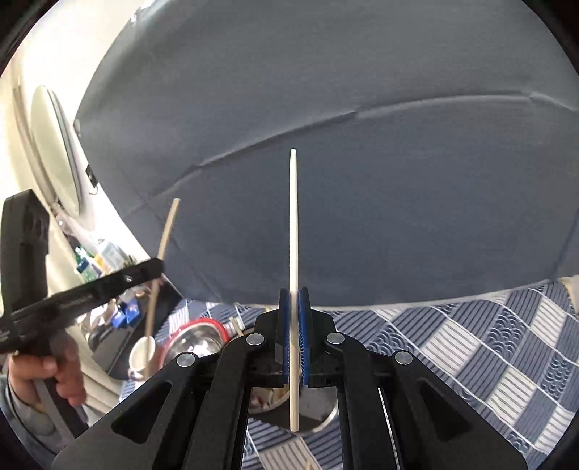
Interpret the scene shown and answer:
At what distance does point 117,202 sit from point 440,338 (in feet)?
2.35

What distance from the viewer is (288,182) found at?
0.26m

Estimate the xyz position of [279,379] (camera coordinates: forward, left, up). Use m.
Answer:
(0.067, 0.003, -0.049)

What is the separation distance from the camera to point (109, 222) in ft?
1.66

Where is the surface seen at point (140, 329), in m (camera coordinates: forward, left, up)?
(0.483, 0.414, -0.248)

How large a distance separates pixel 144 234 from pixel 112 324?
1.200 ft

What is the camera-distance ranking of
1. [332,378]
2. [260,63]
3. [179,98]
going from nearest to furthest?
[332,378], [260,63], [179,98]

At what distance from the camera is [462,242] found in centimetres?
22.5

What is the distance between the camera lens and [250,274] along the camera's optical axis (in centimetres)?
40.7

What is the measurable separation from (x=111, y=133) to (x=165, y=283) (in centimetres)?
44.9

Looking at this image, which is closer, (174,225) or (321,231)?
(321,231)

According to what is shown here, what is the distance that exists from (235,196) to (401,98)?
0.773 ft

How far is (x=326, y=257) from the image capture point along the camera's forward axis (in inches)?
12.56

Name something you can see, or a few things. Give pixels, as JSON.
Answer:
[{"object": "white chopstick", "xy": [294, 216]}]

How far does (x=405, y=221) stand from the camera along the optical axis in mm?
239

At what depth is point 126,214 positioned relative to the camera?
0.44 m

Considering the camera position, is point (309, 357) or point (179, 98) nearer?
point (309, 357)

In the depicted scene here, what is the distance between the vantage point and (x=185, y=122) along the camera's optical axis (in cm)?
23.8
